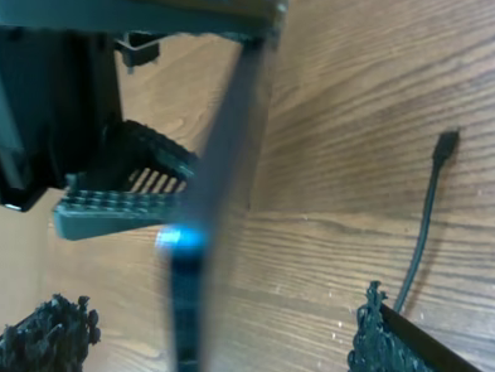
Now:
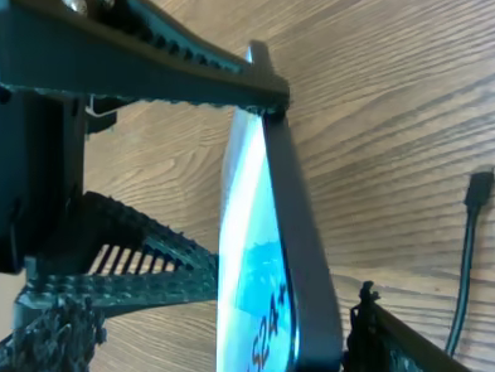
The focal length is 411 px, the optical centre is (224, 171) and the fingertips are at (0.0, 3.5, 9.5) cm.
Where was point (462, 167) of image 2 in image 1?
[434, 128]
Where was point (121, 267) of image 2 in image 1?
[148, 187]
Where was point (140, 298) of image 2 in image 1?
[155, 214]
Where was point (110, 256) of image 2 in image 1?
[140, 177]
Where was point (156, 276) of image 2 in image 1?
[174, 195]
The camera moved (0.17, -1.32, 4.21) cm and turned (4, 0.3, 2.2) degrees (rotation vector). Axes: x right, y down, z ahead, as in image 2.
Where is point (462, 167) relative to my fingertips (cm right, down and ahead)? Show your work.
Match in image 1: (434, 128)
Lens distortion: small
With the camera's turn undone = (434, 128) rotated by (-4, -0.3, -2.2) degrees = (429, 149)
Disparity in x = 429 − 462 = -33 px
Pixels from centre = 429 − 224 = 205 px
Depth = (focal length × move right − pixels from centre × move ahead) / disparity = (411 × 0.17 − 205 × 4.21) / (-33) = (69.87 − 863.05) / (-33) = -793.18 / (-33) = 24.0 cm
Right of the camera ≈ 14.1 cm
Down from the camera ≈ -0.2 cm
From the fingertips = (right, down, depth) − fingertips = (14.1, -0.2, 24.0) − (0.0, 3.5, 9.5) = (14.1, -3.7, 14.5) cm
Would closing now pinch that exact spot? no
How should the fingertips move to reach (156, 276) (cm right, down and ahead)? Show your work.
Match in image 1: (174, 195)
Lens distortion: small
With the camera's turn undone = (174, 195) rotated by (-4, -0.3, -2.2) degrees = (173, 226)
Disparity in y = 226 − 276 = -50 px
Pixels from centre = 226 − 171 = 55 px
Depth = (focal length × move down − pixels from centre × move ahead) / disparity = (411 × (-1.32) − 55 × 4.21) / (-50) = (-542.52 − 231.55) / (-50) = -774.07 / (-50) = 15.5 cm
Right of the camera = (x − centre x) × depth / focal length = (156 − 224) × 15.5 / 411 = -2.6 cm
Down from the camera = (y − centre y) × depth / focal length = (276 − 171) × 15.5 / 411 = 4.0 cm
From the fingertips = (right, down, depth) − fingertips = (-2.6, 4.0, 15.5) − (0.0, 3.5, 9.5) = (-2.6, 0.5, 6.0) cm
Would closing now pinch that exact spot? no
